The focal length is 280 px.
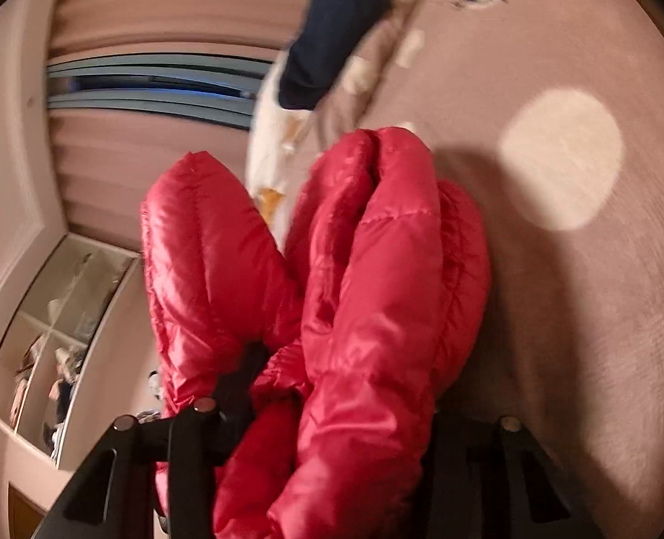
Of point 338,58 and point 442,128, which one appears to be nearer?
point 442,128

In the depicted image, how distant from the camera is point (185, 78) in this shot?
0.98 m

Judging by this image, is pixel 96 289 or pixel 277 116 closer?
pixel 277 116

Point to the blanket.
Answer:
[594,326]

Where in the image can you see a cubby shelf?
(57,331)

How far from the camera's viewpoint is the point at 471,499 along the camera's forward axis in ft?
0.14

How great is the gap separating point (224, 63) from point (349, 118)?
96.2 cm

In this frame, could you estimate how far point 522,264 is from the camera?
11.2cm

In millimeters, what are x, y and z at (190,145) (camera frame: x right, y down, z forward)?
(-749, -682, 1274)

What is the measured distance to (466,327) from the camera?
0.301 ft

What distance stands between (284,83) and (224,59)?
80.7 centimetres

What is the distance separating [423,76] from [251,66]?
1110mm

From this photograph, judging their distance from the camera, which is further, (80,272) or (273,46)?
(80,272)

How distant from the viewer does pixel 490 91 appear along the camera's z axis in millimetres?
143

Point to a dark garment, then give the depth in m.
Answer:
(332, 42), 0.392 m

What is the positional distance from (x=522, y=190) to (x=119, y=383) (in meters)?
1.95

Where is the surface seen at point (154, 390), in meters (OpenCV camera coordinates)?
(-1.041, 0.708, 1.304)

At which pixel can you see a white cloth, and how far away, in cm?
(273, 134), 69.7 cm

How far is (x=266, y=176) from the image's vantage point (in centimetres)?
78.4

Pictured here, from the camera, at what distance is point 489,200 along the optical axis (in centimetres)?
14.3

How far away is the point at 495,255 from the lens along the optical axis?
13.2 centimetres

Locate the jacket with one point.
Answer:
(364, 303)
